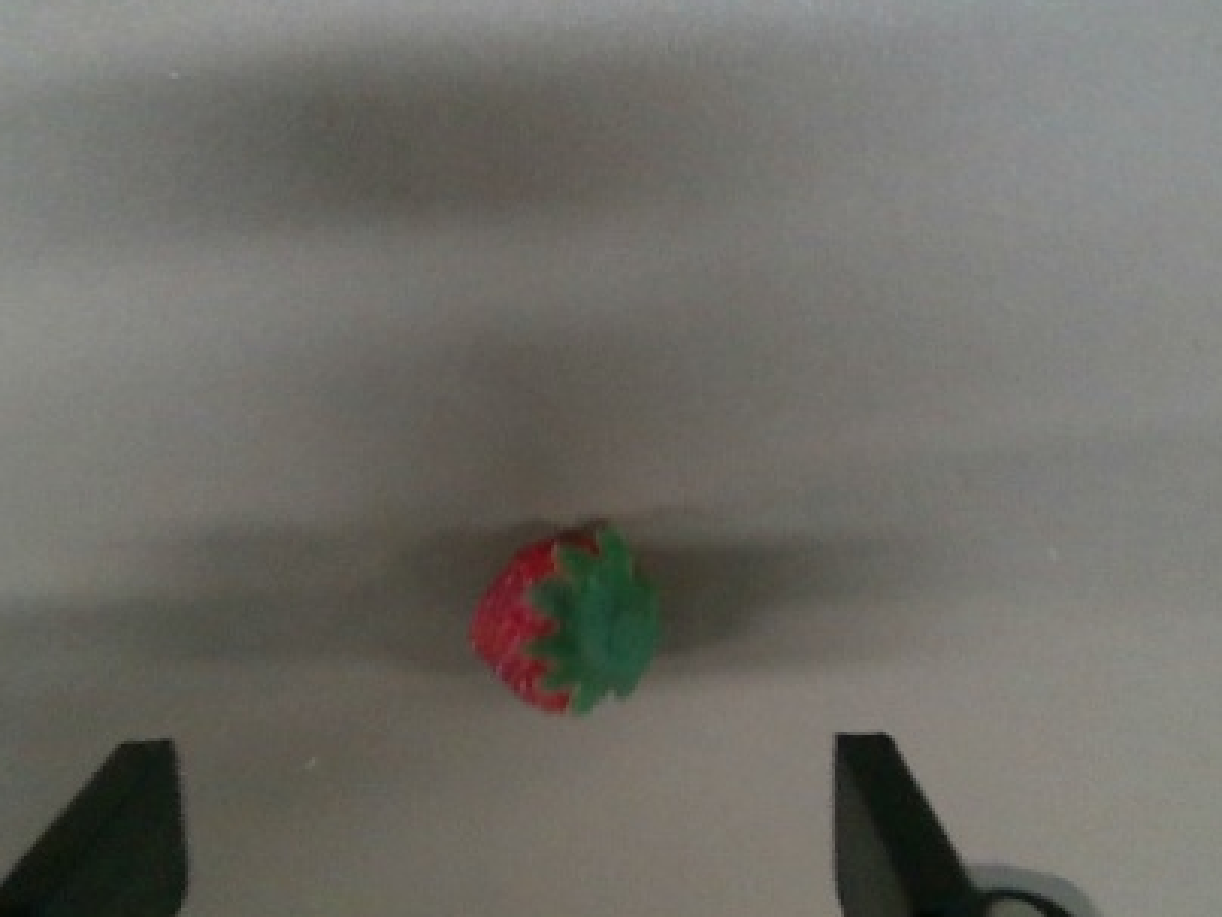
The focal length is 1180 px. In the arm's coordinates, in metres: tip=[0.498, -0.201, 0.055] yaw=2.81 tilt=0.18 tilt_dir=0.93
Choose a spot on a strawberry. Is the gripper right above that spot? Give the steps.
Strawberry: at (570, 618)
Where the gripper would land: (539, 610)
Error right in the image ≈ 0.006 m
Error up in the image ≈ -0.001 m
Image right, in the arm's axes = (cos(yaw), sin(yaw)) = (cos(2.81), sin(2.81)) = (-0.946, 0.326)
Image up, in the arm's axes = (-sin(yaw), cos(yaw)) = (-0.326, -0.946)
Move = error right × image right + error up × image up = 0.006 × (-0.946, 0.326) + (-0.001) × (-0.326, -0.946) = (-0.005, 0.003) m
Goal = tip + move = (0.498, -0.201) + (-0.005, 0.003) = (0.493, -0.198) m
Distance to move = √((-0.005)² + 0.003²) = 0.006 m
Lined up (within 0.02 m)? 0.006 < 0.02, so yes
